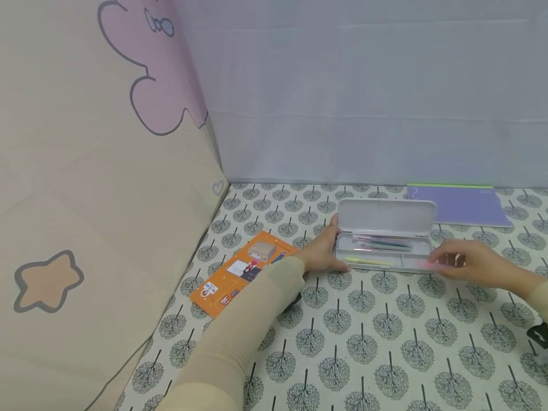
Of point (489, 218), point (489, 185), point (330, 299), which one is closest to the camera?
point (330, 299)

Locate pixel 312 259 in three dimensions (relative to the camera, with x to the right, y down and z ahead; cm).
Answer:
(7.2, 11.4, 51.1)

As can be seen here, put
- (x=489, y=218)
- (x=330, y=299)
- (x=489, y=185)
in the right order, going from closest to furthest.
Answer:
(x=330, y=299) → (x=489, y=218) → (x=489, y=185)

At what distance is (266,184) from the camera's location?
809 mm

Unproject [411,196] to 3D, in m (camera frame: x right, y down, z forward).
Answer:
(0.350, -0.025, 0.665)

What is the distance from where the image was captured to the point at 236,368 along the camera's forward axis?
0.330m

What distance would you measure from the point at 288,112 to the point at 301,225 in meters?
0.307

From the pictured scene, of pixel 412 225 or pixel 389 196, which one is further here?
pixel 389 196

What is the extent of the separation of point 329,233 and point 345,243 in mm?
67

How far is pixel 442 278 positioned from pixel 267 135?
54.3 cm

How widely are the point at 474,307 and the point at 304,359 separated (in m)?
0.318

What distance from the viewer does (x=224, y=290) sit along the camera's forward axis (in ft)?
1.841

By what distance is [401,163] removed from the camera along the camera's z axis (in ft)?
2.224

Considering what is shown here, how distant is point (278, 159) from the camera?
75.8cm

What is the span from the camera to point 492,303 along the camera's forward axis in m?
0.452

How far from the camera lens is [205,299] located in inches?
21.95

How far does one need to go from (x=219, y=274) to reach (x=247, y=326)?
24.7 cm

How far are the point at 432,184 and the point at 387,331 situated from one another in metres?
0.434

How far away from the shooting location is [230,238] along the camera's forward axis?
680mm

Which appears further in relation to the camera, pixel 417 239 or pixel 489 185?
pixel 489 185

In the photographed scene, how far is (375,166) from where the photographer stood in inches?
27.69

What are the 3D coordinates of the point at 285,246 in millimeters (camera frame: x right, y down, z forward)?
(26, 104, 618)

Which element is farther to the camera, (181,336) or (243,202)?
(243,202)
